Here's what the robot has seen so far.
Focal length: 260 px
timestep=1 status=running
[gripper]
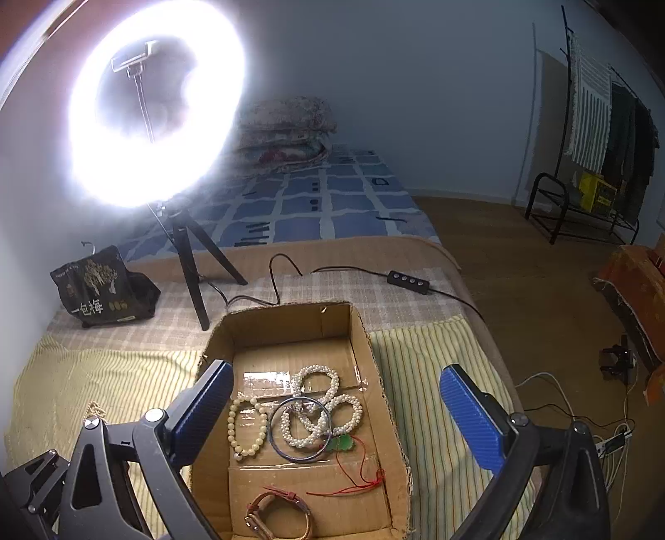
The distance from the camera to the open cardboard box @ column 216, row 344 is 27.2 cm.
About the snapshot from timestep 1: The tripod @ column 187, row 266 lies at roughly 33.0 cm from the camera.
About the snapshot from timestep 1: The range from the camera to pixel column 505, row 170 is 139.9 cm.
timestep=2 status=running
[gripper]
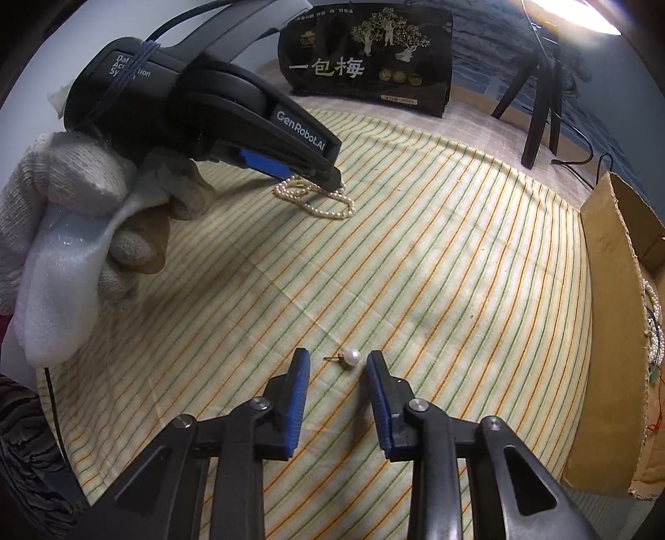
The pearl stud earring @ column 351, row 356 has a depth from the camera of 12.6 cm.
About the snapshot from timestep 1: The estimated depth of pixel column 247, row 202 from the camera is 76.2 cm.
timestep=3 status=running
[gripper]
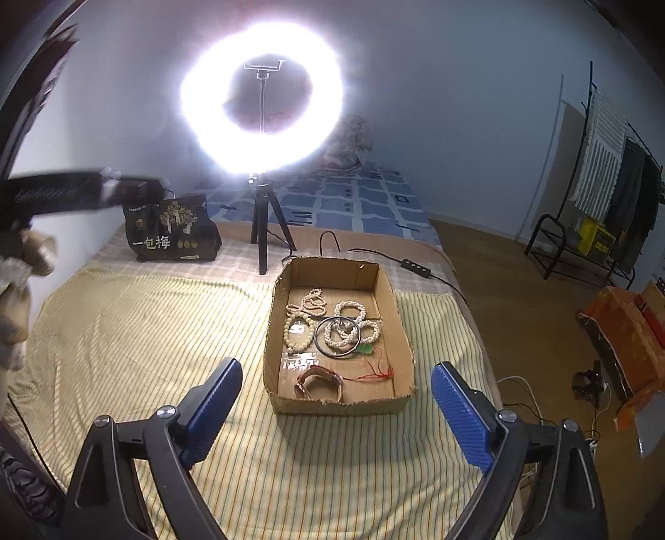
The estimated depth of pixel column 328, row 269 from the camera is 45.9 cm.
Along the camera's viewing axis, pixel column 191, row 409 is 7.1 cm out.
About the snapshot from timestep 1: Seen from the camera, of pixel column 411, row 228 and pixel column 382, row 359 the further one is pixel column 411, row 228.
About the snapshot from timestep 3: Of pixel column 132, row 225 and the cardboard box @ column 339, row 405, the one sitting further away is pixel column 132, row 225.
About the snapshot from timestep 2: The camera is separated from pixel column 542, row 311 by 12.5 cm.
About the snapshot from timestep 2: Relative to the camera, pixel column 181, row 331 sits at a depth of 14.3 cm.
